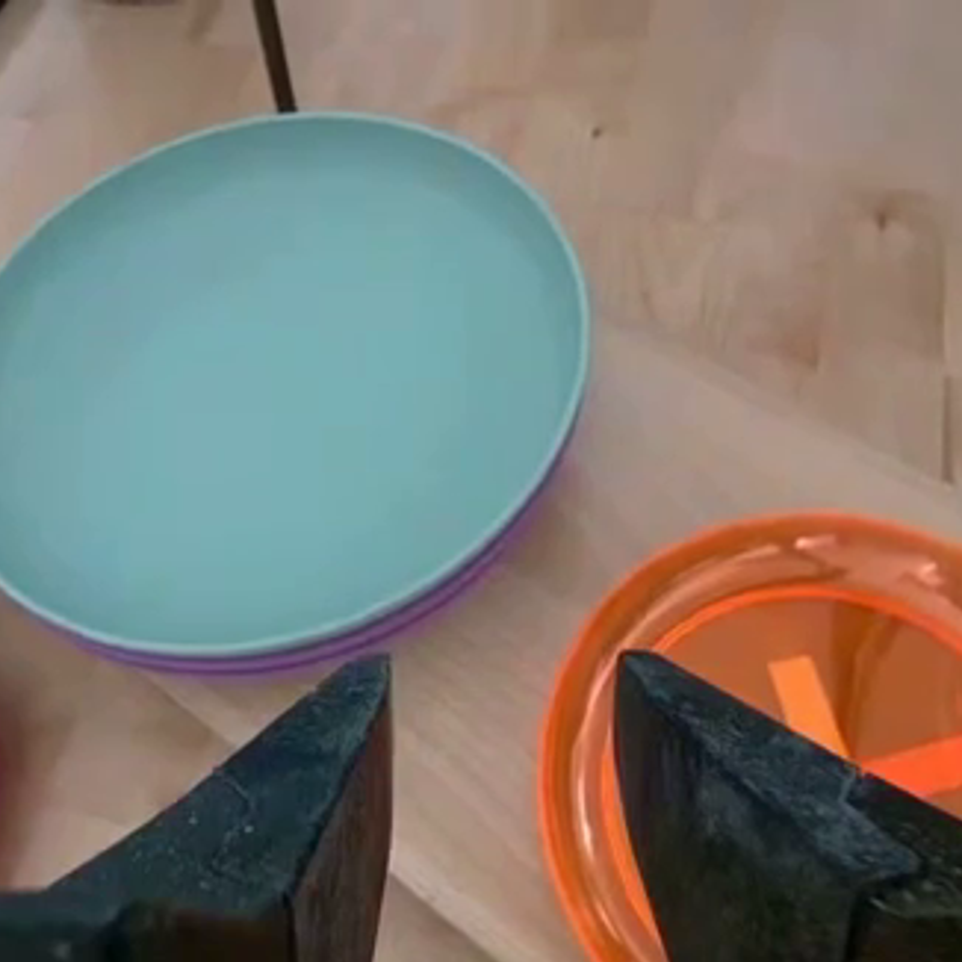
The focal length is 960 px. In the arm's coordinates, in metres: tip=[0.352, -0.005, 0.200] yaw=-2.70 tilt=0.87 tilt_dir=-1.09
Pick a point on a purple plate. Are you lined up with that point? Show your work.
Purple plate: pixel (420, 606)
Going straight down, the gripper lands at: (492, 919)
Error right in the picture ~ -0.015 m
Error up in the picture ~ 0.070 m
Picture right, in the arm's axes = (cos(yaw), sin(yaw)) = (cos(-2.70), sin(-2.70)) = (-0.904, -0.427)
Picture up, in the arm's axes = (-sin(yaw), cos(yaw)) = (0.427, -0.904)
Move = error right * picture right + error up * picture up = -0.015 * (-0.904, -0.427) + 0.070 * (0.427, -0.904) = (0.043, -0.057) m
Target = tip + move = (0.352, -0.005) + (0.043, -0.057) = (0.395, -0.062) m
Length of the move = sqrt(0.043**2 + (-0.057)**2) = 0.071 m
Lined up (within 0.02 m)? 0.071 >= 0.02, so no
